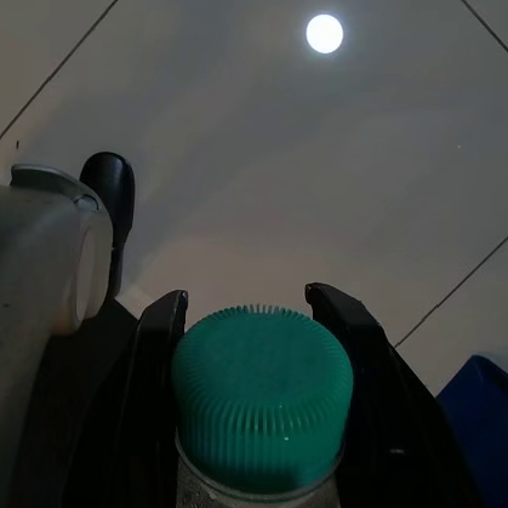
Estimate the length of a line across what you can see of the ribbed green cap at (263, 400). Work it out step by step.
Real size ≈ 2.5 cm
Opposite edges: (176, 400), (350, 400)
Size in pixels = 350 − 176 = 174 px
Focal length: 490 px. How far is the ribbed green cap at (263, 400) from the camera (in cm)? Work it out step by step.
Depth = focal length × real size / size in pixels = 490 × 2.5 / 174 = 7.0 cm
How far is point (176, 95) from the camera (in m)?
0.593
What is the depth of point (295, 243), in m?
0.621
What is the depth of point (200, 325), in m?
0.081
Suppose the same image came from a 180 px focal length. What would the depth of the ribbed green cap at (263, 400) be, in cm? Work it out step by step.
Depth = focal length × real size / size in pixels = 180 × 2.5 / 174 = 2.6 cm
